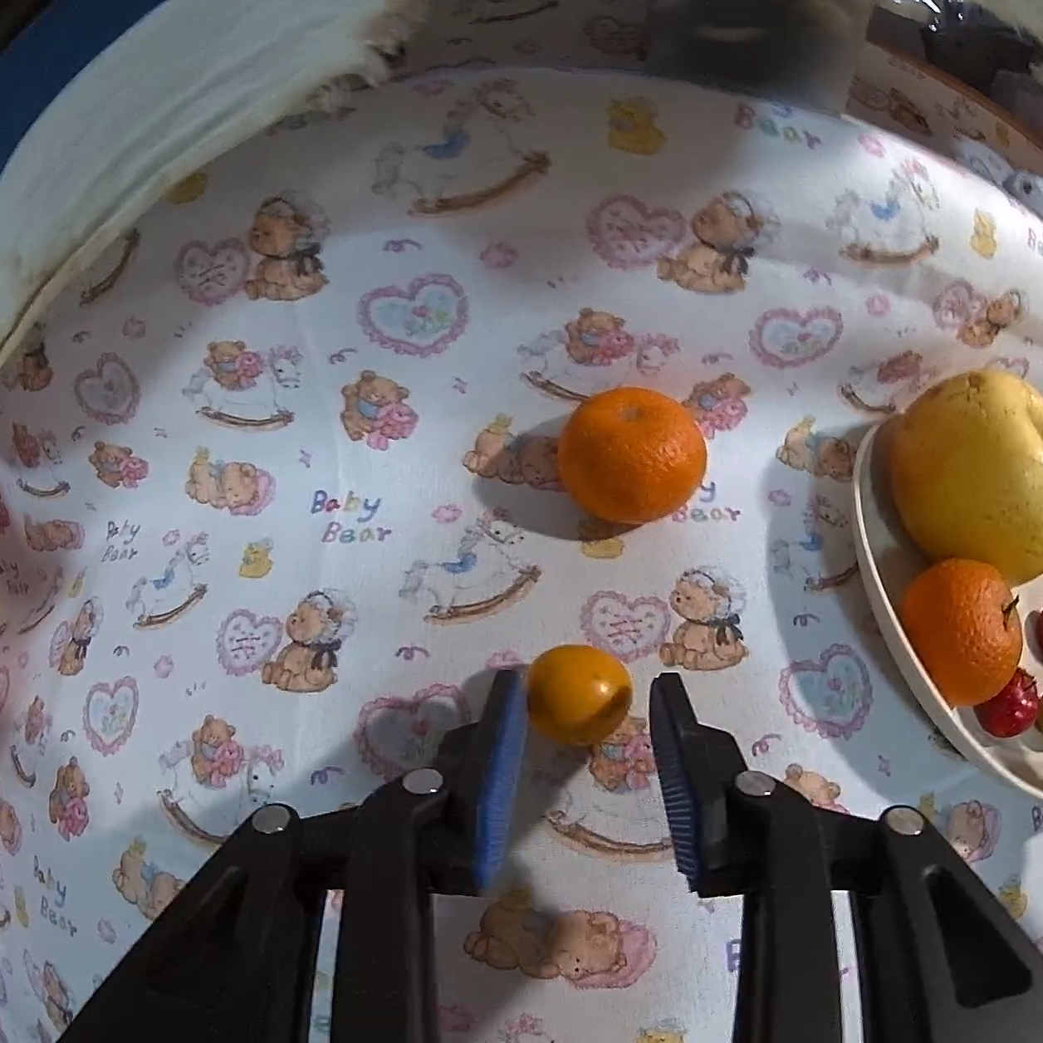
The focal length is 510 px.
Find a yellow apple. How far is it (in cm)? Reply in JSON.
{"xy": [988, 474], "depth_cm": 12.9}
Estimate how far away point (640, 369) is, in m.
0.174
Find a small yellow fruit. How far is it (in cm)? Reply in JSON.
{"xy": [577, 687], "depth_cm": 12.2}
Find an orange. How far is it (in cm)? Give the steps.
Pixel: (633, 455)
Edge pixels: (557, 455), (706, 455)
Span in pixels = 706 - 557 = 149 px
True span ≈ 5.0 cm
Distance from the camera = focal length · true span / span in pixels = 510 · 5.0 / 149 = 17.1 cm
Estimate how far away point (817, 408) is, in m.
0.201
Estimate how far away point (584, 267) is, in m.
0.138
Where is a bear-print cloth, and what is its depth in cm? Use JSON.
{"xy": [263, 522], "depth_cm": 17.9}
